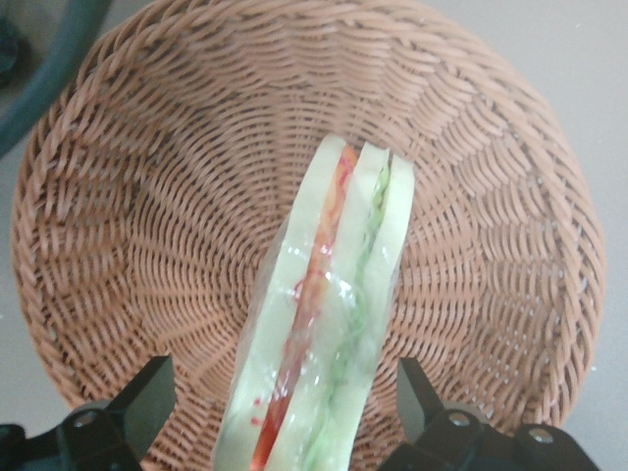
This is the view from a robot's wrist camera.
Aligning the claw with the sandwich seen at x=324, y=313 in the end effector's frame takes 1.5 cm to the right and 2.8 cm up.
